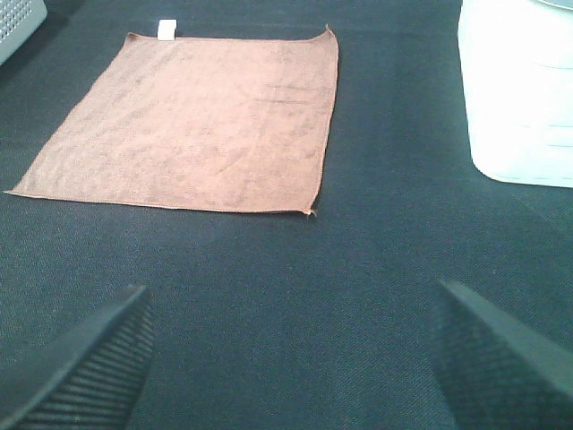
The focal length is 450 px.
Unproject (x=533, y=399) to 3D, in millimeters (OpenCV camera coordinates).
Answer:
(40, 33, 74)

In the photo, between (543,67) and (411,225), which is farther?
(411,225)

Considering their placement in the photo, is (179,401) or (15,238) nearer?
(179,401)

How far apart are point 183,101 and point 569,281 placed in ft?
1.497

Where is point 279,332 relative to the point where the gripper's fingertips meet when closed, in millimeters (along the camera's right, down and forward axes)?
(-6, 77, 244)

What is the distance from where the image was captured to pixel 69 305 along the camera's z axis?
39.2 centimetres

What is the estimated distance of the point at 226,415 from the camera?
327 millimetres

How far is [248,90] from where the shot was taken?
0.576m

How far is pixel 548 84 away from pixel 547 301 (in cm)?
17.3

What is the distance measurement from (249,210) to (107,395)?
0.357m

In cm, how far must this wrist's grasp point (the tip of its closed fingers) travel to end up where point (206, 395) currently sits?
25.2

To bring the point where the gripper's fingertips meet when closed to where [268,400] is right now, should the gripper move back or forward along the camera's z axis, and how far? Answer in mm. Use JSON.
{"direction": "forward", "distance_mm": 211}

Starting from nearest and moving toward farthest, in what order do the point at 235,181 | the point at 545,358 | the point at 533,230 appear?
the point at 545,358 → the point at 533,230 → the point at 235,181

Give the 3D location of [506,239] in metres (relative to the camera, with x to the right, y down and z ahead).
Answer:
(0.199, 0.036, 0.409)

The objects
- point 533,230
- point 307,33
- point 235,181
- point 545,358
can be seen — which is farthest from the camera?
point 307,33

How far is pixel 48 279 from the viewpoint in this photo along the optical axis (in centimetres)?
41.1

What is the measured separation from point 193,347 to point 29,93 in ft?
1.439

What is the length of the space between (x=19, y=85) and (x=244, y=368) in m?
0.508

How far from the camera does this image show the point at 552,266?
389 millimetres

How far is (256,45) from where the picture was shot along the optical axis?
64.1cm

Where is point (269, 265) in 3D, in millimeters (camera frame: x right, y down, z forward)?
(-16, 60, 406)

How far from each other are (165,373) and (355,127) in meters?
0.325

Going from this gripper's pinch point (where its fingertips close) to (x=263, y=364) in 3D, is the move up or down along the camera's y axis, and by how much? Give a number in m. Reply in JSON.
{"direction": "down", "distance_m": 0.096}

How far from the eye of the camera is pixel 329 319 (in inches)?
14.54

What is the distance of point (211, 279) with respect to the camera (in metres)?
0.400

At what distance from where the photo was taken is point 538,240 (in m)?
0.407

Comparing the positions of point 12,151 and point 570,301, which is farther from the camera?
point 12,151
